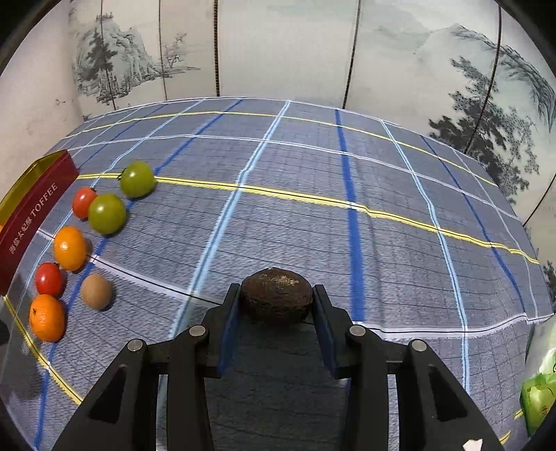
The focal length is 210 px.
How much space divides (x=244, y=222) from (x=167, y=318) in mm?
93

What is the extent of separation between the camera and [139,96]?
89.8 cm

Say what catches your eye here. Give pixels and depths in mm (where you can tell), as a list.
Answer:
- dark brown fruit [277, 295]: 102 mm
- green packet [538, 399]
- painted folding screen [278, 45]
- blue-grey checked cloth [312, 225]: 168 mm

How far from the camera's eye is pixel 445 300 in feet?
0.41

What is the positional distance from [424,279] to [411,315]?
0.04 metres

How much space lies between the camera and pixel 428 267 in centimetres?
14.5

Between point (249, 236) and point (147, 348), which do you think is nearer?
point (147, 348)

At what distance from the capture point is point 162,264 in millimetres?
138

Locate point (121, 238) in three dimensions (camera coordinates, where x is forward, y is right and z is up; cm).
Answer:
(15.0, -13.4, -0.2)

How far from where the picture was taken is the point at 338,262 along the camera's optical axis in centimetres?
14.7

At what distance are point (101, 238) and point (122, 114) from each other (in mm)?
515

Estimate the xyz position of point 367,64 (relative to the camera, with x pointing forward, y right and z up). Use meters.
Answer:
(0.497, 0.309, 0.582)

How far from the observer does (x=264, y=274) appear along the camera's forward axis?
0.11 metres

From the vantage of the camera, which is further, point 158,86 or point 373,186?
point 158,86

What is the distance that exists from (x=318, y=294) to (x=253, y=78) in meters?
0.82

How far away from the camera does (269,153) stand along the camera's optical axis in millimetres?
239

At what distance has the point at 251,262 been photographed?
0.14 metres

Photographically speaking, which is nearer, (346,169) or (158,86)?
(346,169)
